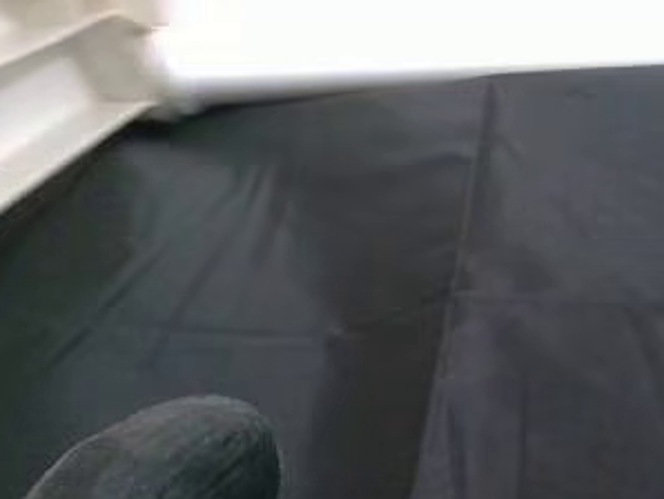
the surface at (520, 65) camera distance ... 20 inches
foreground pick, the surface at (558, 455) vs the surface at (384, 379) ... the surface at (558, 455)
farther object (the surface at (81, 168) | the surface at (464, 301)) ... the surface at (81, 168)
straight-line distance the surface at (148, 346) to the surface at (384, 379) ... 3 inches
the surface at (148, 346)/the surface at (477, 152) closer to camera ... the surface at (148, 346)
